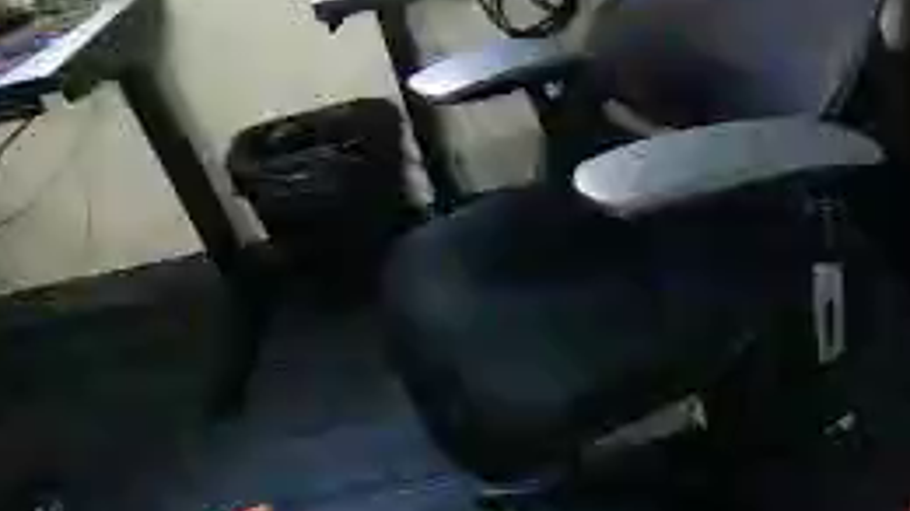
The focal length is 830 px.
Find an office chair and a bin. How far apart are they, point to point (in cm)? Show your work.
Office chair: pixel (733, 64), depth ~ 87.0 cm
Bin: pixel (323, 183), depth ~ 183.8 cm
Gap in the image plane ~ 71.8 cm
Depth gap = 183.8 - 87.0 = 96.8 cm
Total distance = sqrt(gap in the image plane**2 + depth gap**2) = sqrt(71.8**2 + 96.8**2) = 120.5 cm
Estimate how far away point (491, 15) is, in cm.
179.0
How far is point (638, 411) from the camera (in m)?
0.863
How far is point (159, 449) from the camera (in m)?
1.724
